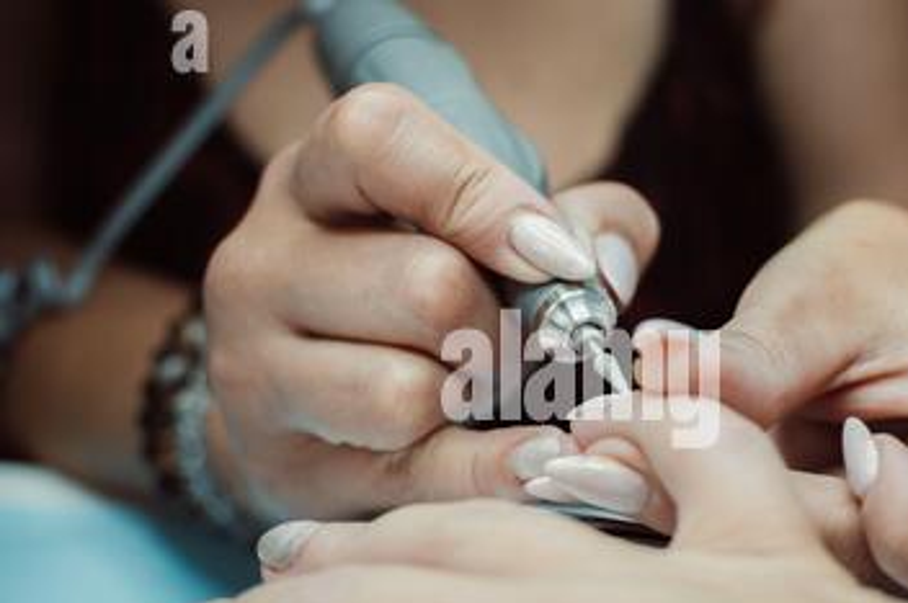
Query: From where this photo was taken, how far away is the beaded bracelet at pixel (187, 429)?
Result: Approx. 49.3 centimetres
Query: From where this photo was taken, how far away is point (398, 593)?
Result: Approx. 32.6 centimetres
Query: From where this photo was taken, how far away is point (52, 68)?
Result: Approx. 54.0 centimetres
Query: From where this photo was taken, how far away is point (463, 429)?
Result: Approx. 41.6 centimetres
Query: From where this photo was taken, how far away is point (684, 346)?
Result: Approx. 37.4 centimetres
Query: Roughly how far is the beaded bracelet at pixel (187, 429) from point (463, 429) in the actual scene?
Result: Approx. 10.8 centimetres
